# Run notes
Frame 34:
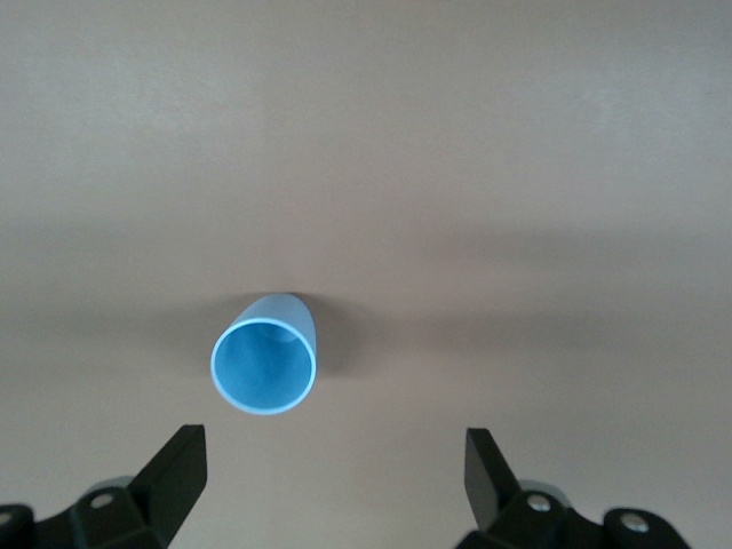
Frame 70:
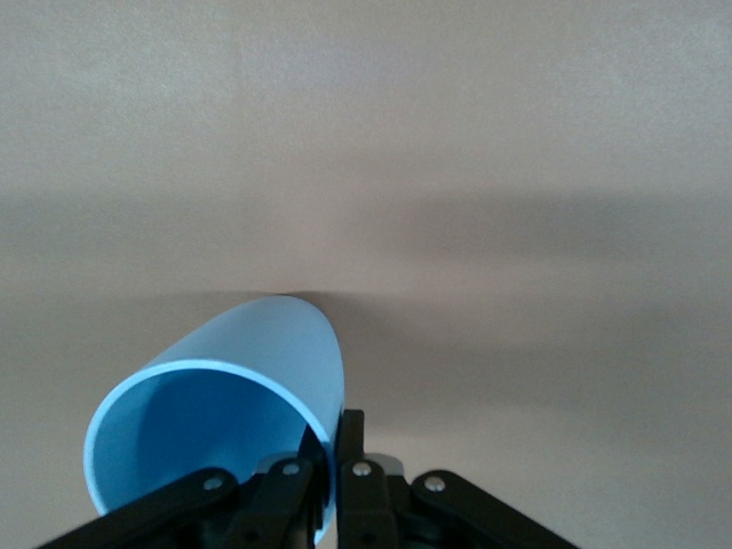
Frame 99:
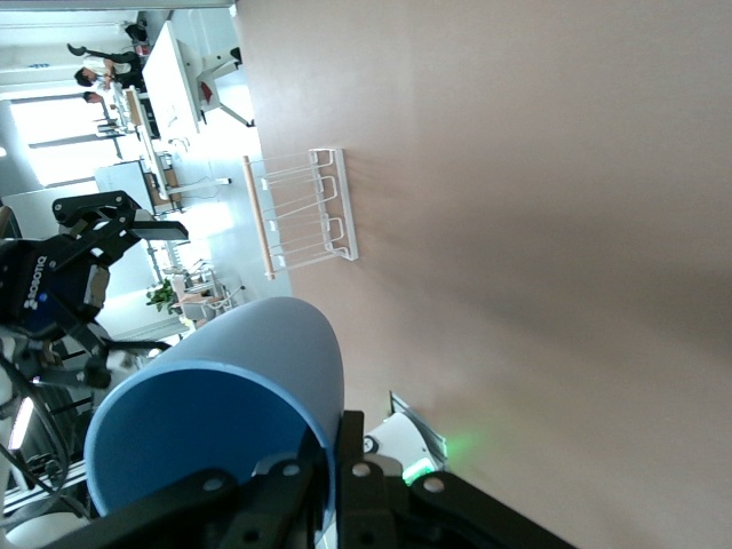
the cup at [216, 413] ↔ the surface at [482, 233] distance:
46.7 cm
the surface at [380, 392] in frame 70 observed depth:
24.2 cm
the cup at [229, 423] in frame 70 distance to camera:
19.6 cm
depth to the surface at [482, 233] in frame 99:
58.9 cm
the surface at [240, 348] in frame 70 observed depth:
13.8 cm
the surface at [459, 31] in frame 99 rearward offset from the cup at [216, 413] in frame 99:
32.4 cm
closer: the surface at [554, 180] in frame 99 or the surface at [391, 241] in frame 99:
the surface at [554, 180] in frame 99
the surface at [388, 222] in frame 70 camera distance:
21.4 cm
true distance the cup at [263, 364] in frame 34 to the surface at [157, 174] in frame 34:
19.5 cm
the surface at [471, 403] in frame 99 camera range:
73.2 cm
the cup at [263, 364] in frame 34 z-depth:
40.2 cm
